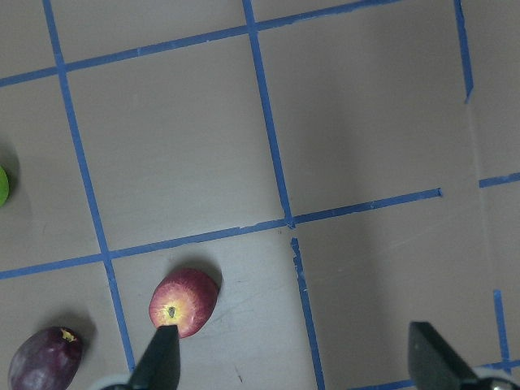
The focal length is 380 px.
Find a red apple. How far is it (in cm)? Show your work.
Location: (183, 302)
Opposite edges: (157, 287), (211, 315)
Size in pixels = √((211 - 157)² + (315 - 287)²) = 61 px
Real size ≈ 7.0 cm
Distance = focal length × real size / size in pixels = 380 × 7.0 / 61 = 43.6 cm
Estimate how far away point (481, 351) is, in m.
0.482
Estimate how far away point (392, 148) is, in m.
0.457
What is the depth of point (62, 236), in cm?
48.0
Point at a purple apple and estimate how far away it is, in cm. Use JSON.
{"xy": [45, 357], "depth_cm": 43.7}
